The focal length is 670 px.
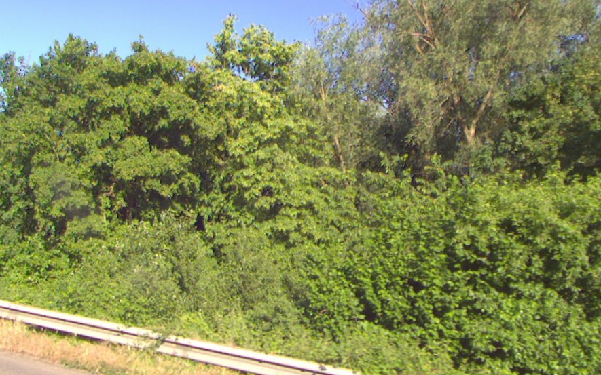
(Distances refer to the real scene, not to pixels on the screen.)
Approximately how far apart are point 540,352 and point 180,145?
724 inches

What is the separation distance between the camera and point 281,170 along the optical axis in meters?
26.2

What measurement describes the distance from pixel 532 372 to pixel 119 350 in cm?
689

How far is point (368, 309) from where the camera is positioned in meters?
12.7

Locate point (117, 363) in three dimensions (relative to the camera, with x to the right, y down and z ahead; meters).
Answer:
(-2.82, 2.60, 9.91)

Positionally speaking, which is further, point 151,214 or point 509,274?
point 151,214

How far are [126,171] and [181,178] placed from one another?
1.97m

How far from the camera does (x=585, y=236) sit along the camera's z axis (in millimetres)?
11679

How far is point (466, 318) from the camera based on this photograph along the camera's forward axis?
1203 cm

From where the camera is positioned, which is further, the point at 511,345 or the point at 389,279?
the point at 389,279

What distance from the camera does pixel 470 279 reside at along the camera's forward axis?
11803 millimetres

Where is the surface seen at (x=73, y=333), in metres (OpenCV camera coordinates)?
(-3.88, 2.38, 10.96)

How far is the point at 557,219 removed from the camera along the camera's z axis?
11.6 metres

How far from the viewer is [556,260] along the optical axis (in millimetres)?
11455

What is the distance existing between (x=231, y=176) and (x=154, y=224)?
11.7 ft

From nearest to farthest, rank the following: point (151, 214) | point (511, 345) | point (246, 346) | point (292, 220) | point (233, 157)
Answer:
1. point (246, 346)
2. point (511, 345)
3. point (151, 214)
4. point (233, 157)
5. point (292, 220)

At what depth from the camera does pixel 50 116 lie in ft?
87.6

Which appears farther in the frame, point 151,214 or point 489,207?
point 151,214

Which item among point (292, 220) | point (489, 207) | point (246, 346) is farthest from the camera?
point (292, 220)

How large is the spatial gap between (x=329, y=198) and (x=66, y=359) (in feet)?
58.8

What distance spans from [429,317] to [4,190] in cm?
2134

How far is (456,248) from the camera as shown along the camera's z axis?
491 inches

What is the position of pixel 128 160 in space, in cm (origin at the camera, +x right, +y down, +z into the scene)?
(-601, -93, 2324)
